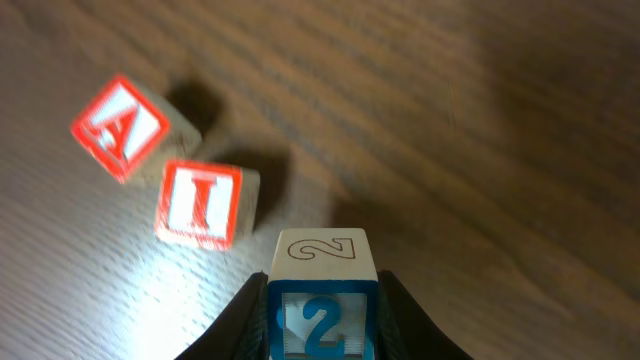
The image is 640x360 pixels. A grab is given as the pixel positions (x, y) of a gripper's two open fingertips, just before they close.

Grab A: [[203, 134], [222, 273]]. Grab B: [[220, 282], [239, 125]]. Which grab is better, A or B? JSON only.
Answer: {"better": "B", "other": "blocked"}

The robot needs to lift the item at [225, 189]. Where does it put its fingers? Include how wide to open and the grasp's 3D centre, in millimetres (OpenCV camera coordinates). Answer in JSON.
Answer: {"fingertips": [[212, 268], [235, 137]], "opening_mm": 58, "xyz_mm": [-41, 11, 142]}

